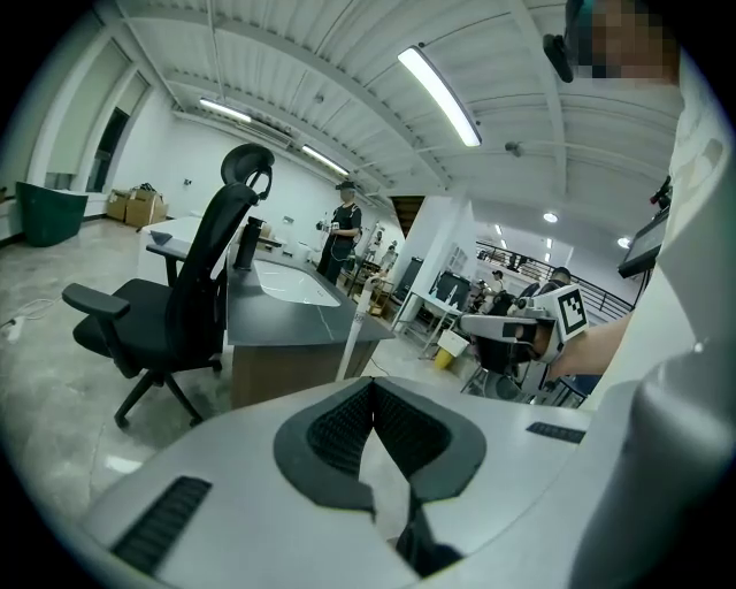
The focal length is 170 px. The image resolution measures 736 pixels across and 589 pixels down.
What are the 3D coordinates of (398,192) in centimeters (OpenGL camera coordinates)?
(66.9, 230.2, -368.0)

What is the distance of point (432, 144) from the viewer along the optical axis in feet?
6.57

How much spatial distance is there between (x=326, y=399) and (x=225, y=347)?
1361mm

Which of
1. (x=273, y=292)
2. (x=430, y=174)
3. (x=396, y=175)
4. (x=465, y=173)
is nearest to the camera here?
(x=273, y=292)

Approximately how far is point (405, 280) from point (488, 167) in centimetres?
235.8

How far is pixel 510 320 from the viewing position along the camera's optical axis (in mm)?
186

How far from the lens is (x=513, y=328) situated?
0.18 metres

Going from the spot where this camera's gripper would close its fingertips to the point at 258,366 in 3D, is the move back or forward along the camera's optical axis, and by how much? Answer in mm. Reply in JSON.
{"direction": "forward", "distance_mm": 225}

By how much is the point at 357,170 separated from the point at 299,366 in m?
4.26

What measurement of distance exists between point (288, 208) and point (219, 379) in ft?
14.28

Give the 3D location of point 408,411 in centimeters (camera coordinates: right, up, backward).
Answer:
(1.9, -5.8, -7.4)

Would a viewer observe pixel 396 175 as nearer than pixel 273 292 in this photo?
No

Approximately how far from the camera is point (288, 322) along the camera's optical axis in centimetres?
36.7

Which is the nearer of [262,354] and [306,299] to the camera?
[262,354]

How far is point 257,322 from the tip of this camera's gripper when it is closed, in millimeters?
308

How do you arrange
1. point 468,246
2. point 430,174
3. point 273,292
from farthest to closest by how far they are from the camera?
point 468,246, point 430,174, point 273,292

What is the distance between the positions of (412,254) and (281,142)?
3.93 metres

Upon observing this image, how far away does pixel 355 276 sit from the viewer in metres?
3.27

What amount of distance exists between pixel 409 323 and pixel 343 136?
3.64 meters

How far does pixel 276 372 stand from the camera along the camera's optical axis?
1.231 ft

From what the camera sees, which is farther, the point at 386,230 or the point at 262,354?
the point at 386,230

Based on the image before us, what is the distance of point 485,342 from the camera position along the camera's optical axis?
0.22 m

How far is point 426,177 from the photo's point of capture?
2.96m

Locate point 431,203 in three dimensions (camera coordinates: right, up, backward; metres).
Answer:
(1.255, 1.797, -3.177)

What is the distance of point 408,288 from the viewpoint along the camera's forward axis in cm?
322.6

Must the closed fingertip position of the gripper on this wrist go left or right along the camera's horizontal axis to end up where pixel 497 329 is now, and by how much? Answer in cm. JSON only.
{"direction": "right", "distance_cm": 15.6}

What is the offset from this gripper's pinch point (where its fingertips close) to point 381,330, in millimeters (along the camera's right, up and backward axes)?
(31, -77, -463)
